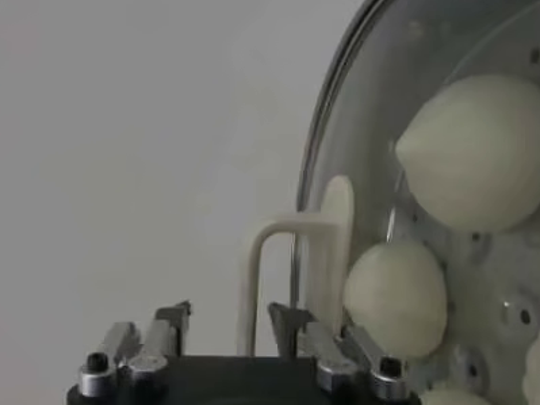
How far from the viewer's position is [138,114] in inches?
19.76

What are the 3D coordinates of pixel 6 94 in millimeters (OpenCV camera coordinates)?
(-296, -122, 466)

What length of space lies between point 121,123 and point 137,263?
0.17 metres

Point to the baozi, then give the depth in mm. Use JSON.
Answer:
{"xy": [479, 153], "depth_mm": 203}

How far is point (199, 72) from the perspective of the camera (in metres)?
0.51

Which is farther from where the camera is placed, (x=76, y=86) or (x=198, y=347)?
(x=198, y=347)

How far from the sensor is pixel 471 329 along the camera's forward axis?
0.25 metres

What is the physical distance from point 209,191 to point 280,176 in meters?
0.09

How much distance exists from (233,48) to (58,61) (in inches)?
7.81

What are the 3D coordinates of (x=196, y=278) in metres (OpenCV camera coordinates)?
(-0.090, 0.092, 0.533)

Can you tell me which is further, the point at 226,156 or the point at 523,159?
the point at 226,156

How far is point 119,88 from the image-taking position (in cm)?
49.4

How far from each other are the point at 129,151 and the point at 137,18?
0.15m

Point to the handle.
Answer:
(251, 276)

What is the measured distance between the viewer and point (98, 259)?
1.679 ft

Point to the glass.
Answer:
[455,34]

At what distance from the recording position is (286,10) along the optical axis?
1.688 ft

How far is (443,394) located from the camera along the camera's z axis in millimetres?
234

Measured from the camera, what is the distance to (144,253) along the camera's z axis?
1.709 feet

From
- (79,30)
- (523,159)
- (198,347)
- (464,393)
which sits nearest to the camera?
(523,159)
